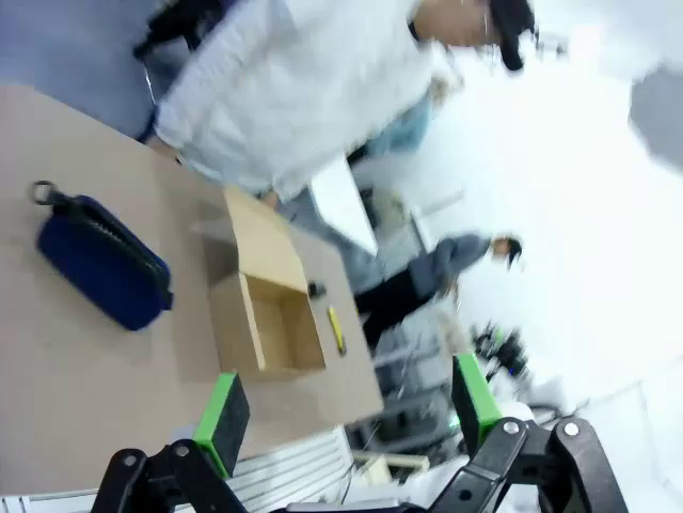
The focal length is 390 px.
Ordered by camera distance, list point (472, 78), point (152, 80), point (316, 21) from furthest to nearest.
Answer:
point (472, 78), point (152, 80), point (316, 21)

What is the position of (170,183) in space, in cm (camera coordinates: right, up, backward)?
(-35.0, 15.9, -72.0)

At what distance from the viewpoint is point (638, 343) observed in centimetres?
312.9

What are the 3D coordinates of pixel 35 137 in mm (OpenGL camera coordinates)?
(-476, 193, -441)

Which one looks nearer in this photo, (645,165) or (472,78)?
(645,165)

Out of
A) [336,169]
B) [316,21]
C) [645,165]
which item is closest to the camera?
[316,21]

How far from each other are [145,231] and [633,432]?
445.5cm

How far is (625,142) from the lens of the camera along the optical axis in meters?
3.516

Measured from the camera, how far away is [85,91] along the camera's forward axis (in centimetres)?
161.8

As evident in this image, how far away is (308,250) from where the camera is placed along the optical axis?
1.193m

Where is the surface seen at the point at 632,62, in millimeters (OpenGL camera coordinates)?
(3279, 2257, -3067)

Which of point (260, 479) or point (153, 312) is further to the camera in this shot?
point (260, 479)

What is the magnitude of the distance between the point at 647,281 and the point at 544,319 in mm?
1265

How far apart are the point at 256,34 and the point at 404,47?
1.102 ft

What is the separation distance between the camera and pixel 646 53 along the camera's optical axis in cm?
296.5

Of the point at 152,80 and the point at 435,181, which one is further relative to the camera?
the point at 435,181

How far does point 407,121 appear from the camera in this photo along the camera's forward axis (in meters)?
2.697

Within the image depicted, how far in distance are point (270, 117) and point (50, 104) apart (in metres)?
0.465

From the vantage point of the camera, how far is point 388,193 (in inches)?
168.16

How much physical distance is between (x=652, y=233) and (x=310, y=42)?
4336mm

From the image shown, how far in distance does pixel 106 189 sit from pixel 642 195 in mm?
4752

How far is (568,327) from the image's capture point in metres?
3.598

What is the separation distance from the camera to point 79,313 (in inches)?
17.14
